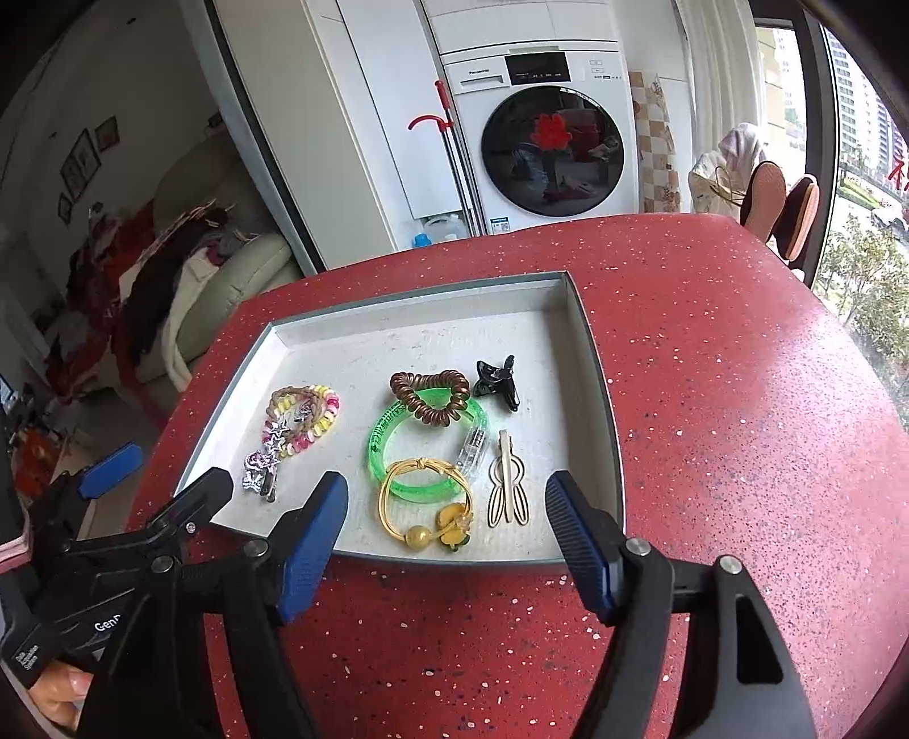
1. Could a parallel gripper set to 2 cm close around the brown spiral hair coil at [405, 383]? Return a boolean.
false
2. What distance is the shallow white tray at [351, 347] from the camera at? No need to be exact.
31 cm
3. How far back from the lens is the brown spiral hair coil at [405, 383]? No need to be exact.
22 cm
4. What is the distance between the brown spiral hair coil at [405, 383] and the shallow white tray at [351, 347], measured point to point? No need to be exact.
11 cm
